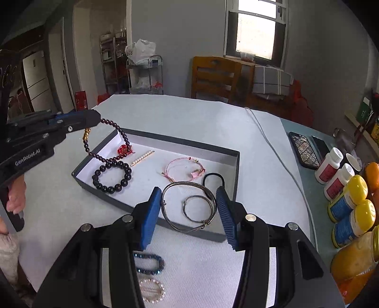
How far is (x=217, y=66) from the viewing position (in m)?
1.005

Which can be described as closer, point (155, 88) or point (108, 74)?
point (155, 88)

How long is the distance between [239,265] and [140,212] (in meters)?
0.177

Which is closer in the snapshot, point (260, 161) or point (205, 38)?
point (260, 161)

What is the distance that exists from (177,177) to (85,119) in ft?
0.628

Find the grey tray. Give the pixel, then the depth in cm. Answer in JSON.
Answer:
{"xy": [156, 140], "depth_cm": 31.8}

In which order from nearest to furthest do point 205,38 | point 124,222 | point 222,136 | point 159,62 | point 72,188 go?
point 124,222 < point 72,188 < point 222,136 < point 205,38 < point 159,62

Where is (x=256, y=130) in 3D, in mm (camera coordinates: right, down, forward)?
(208, -74, 403)

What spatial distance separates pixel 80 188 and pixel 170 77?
1.274m

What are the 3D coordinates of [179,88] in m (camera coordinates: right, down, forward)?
(-0.078, -0.645, 1.288)

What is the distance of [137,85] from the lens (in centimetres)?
110.1

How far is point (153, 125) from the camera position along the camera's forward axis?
0.414 meters

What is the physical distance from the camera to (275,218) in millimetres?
206

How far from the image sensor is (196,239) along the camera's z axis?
7.42 inches

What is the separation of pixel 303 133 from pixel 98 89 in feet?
9.093

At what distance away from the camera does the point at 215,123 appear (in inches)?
16.72

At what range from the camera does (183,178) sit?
0.270 metres

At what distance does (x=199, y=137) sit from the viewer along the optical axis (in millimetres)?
372
